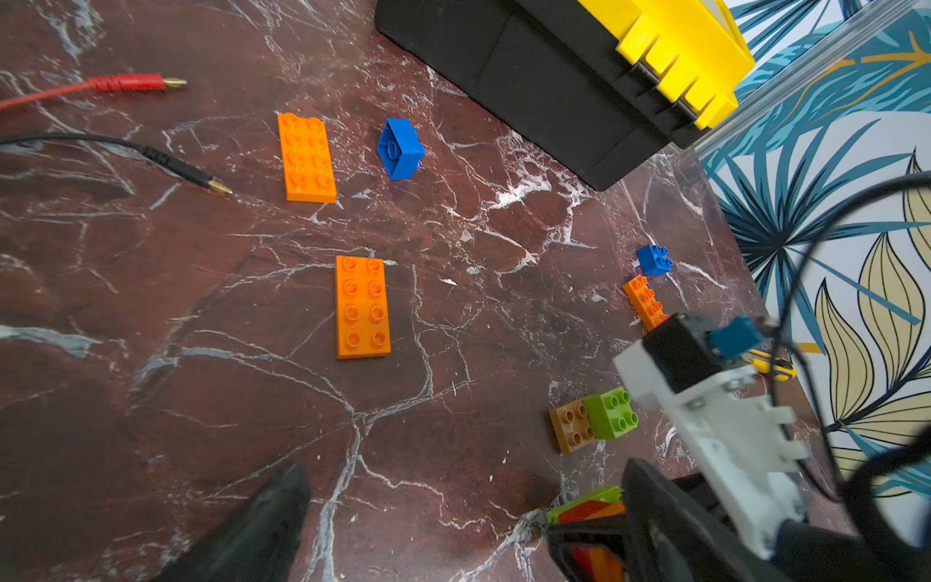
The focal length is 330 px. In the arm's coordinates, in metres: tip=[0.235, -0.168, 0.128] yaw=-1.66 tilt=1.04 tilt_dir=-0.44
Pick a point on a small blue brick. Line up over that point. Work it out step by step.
Small blue brick: at (402, 150)
Where the gripper would land: (356, 472)
Error right in the picture ~ -0.005 m (as if seen from straight overhead; perspective puts the point's pixel right of the landing spot)
Error up in the picture ~ 0.207 m
Picture right, in the arm's axes = (cos(yaw), sin(yaw)) = (cos(-1.66), sin(-1.66)) = (-0.089, -0.996)
Picture up, in the arm's axes = (-sin(yaw), cos(yaw)) = (0.996, -0.089)
Move = error right * picture right + error up * picture up = -0.005 * (-0.089, -0.996) + 0.207 * (0.996, -0.089) = (0.207, -0.013) m
New position = tip + move = (0.235, -0.168) + (0.207, -0.013) = (0.442, -0.181) m
Distance to move = sqrt(0.207**2 + (-0.013)**2) = 0.207 m
Lined up before the move (within 0.02 m)? 0.207 >= 0.02, so no
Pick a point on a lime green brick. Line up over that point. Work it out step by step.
Lime green brick: at (612, 419)
Where the gripper would land: (356, 472)
Error right in the picture ~ 0.187 m
Error up in the picture ~ 0.035 m
Picture right, in the arm's axes = (cos(yaw), sin(yaw)) = (cos(-1.66), sin(-1.66)) = (-0.089, -0.996)
Picture up, in the arm's axes = (-sin(yaw), cos(yaw)) = (0.996, -0.089)
Move = error right * picture right + error up * picture up = 0.187 * (-0.089, -0.996) + 0.035 * (0.996, -0.089) = (0.018, -0.189) m
New position = tip + move = (0.235, -0.168) + (0.018, -0.189) = (0.253, -0.357) m
Distance to move = sqrt(0.018**2 + (-0.189)**2) = 0.190 m
Lined up before the move (within 0.02 m)? 0.190 >= 0.02, so no
